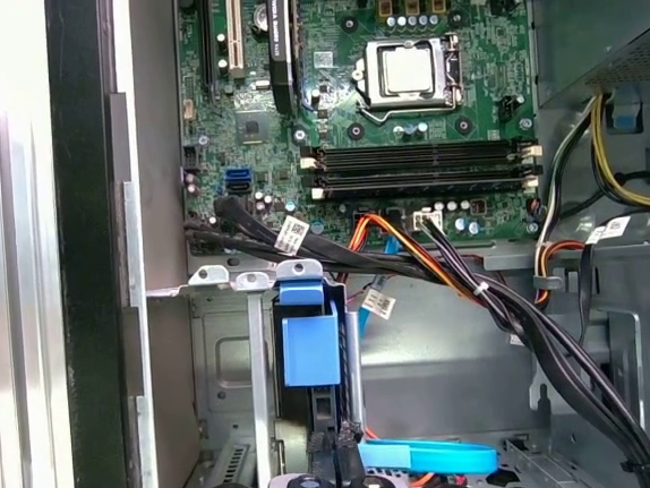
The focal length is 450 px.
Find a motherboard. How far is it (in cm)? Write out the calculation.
Pixel: (332, 112)
Opposite edges: (182, 121), (533, 121)
Apparent size = 533 − 182 = 351 px
Actual size ≈ 24.3 cm
Distance = focal length × actual size ÷ apparent size = 450 × 24.3 ÷ 351 = 31.2 cm
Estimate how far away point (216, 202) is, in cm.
27.3
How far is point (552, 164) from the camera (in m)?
0.314
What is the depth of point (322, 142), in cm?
30.8
